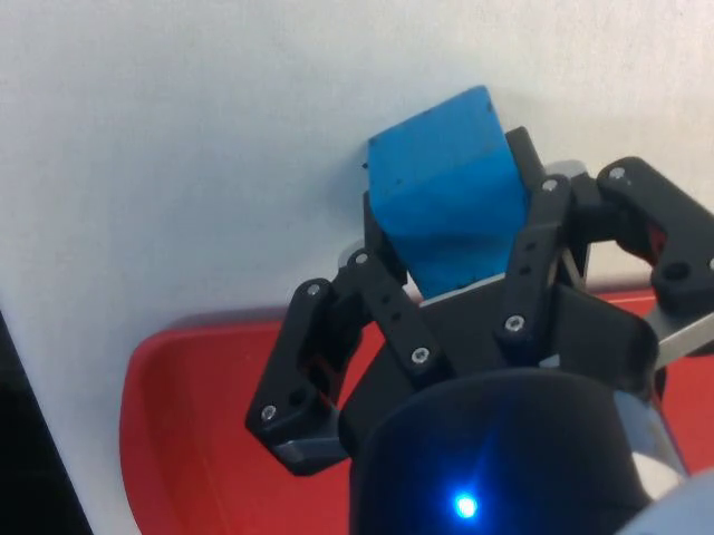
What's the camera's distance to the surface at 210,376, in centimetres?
33.6 centimetres
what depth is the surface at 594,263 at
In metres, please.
0.307 metres
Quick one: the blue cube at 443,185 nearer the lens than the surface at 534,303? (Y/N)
N
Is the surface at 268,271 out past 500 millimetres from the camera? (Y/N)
N
